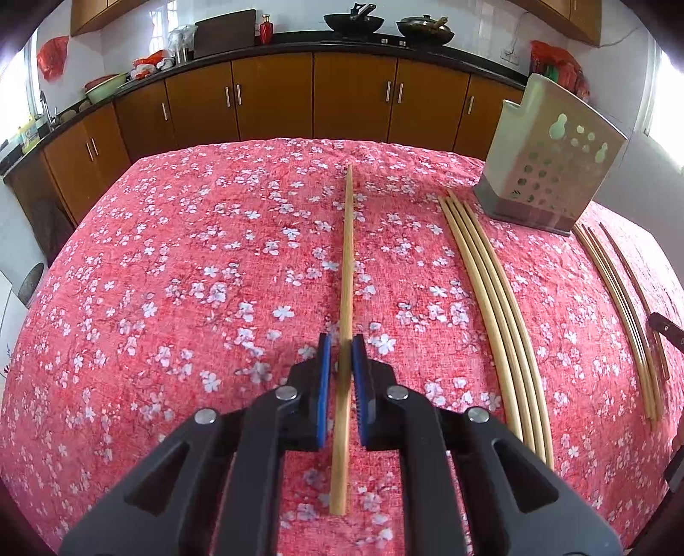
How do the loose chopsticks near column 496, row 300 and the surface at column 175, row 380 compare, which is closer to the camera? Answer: surface at column 175, row 380
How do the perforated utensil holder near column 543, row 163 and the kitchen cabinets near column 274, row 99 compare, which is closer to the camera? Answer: perforated utensil holder
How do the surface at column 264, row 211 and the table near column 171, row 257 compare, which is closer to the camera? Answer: table near column 171, row 257
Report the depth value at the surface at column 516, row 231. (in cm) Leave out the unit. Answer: 20.4
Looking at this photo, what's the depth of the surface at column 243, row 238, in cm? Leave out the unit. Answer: 17.6
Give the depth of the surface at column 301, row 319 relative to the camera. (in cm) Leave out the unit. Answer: 13.8
